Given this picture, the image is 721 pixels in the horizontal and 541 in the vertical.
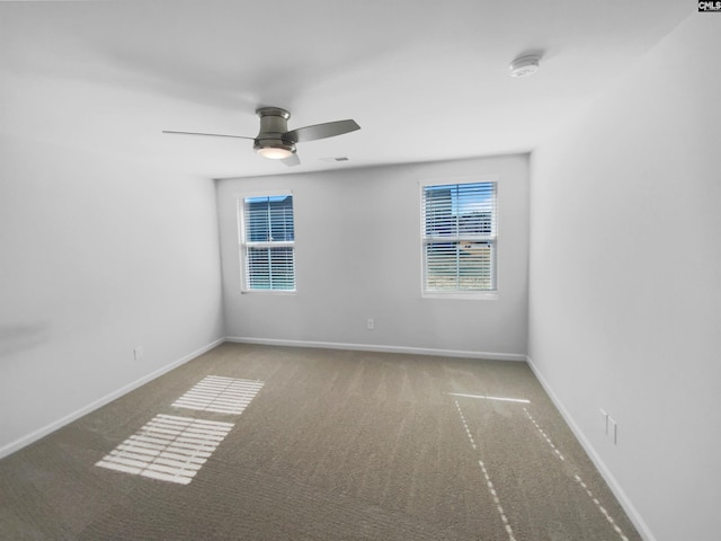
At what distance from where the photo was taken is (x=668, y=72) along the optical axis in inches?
51.9

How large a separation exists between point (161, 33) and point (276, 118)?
81cm

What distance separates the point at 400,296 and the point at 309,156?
6.46 feet

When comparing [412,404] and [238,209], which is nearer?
[412,404]

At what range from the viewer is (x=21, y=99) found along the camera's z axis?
1754mm

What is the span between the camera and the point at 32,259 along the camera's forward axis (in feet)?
7.66

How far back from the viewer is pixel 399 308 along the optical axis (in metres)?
3.85

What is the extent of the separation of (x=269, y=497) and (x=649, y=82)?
2.94m

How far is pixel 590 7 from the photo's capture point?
1.16 metres

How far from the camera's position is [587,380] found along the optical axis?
2.09 m

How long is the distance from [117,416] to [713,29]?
4298 millimetres

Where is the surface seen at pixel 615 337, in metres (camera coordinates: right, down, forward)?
(1.47, 0.39, 1.74)

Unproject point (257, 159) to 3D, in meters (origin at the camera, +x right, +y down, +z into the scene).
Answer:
(-1.10, -1.19, 3.24)

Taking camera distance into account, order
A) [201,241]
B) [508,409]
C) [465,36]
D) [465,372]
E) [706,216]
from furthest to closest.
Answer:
[201,241], [465,372], [508,409], [465,36], [706,216]

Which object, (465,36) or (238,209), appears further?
(238,209)

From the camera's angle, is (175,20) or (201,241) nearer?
(175,20)

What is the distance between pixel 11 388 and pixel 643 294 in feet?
13.4

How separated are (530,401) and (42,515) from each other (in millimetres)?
3447

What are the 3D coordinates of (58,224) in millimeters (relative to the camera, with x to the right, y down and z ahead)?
(-2506, -378, 2508)

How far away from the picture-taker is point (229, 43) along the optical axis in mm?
1341

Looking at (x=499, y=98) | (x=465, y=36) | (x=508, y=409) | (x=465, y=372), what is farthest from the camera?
(x=465, y=372)

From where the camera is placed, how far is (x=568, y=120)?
232 centimetres

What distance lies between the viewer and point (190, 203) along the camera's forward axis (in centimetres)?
388
